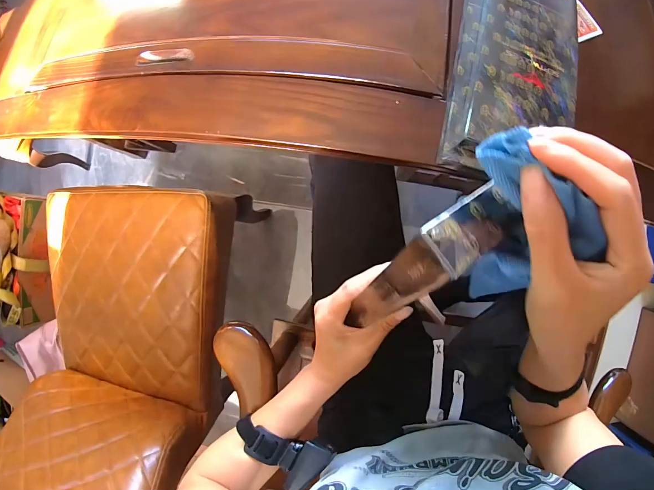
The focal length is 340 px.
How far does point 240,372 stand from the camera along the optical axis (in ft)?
1.25

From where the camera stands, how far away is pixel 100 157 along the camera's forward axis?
1058mm

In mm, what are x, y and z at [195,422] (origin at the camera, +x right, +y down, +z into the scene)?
(-265, 344, 570)

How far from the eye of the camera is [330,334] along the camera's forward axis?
1.025ft

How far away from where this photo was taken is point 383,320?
30.6 centimetres

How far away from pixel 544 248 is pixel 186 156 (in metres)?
1.08

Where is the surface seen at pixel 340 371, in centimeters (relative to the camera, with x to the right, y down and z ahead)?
(1.2, 12.4, 32.0)

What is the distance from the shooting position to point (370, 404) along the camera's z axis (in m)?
0.39

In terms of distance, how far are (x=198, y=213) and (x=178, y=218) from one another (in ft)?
0.14

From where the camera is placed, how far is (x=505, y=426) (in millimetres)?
339

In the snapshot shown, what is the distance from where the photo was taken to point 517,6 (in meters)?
0.23

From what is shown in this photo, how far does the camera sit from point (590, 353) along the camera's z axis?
0.81 meters

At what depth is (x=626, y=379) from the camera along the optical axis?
1.128ft

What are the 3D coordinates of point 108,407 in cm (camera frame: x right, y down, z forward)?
(-46.4, 33.5, 54.5)

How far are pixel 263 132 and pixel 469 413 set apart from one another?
38.7 centimetres
